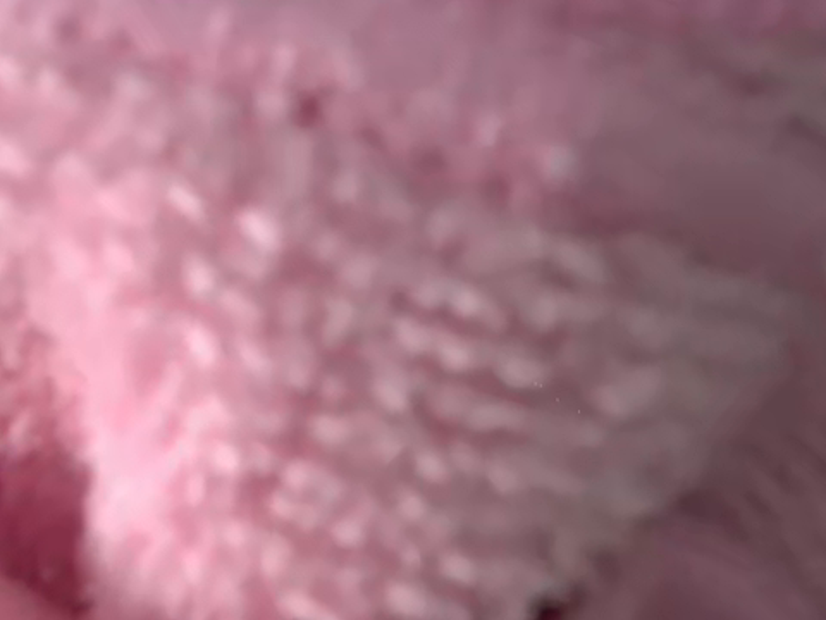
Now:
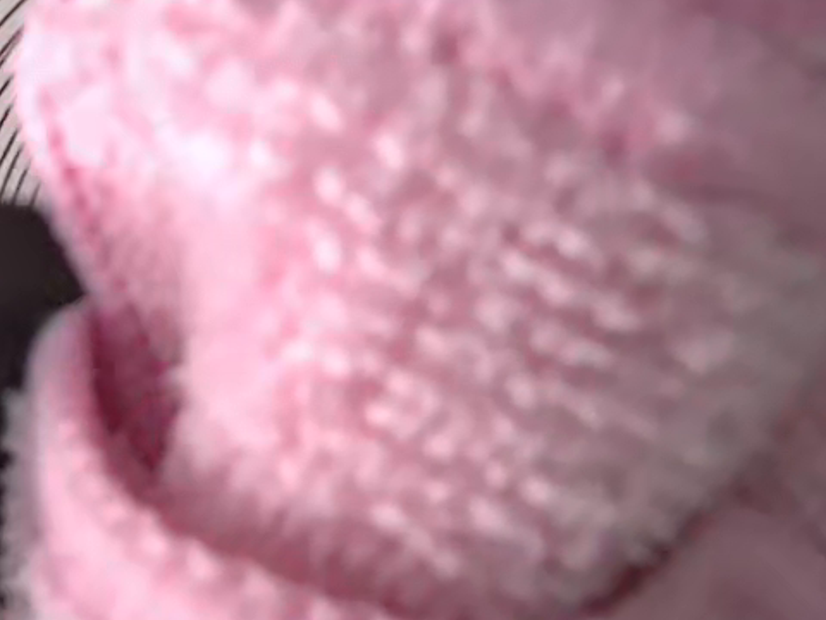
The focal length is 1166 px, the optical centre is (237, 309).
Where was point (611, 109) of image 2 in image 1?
moved
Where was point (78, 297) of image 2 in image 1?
moved
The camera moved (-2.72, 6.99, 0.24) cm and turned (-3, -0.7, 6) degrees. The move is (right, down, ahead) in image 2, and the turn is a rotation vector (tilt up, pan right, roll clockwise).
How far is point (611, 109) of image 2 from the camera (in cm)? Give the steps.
Match in image 1: it moved, so can't triangulate
Depth ≈ 5.0 cm
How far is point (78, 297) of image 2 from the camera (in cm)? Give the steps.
Match in image 1: it moved, so can't triangulate
Depth ≈ 6.6 cm
